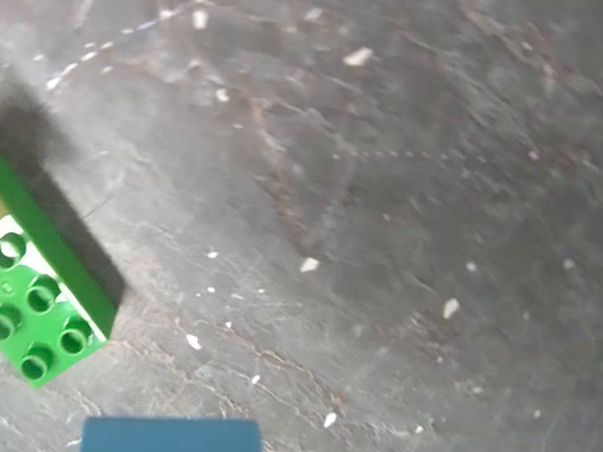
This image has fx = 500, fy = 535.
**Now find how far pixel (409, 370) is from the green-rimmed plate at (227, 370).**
Not found.

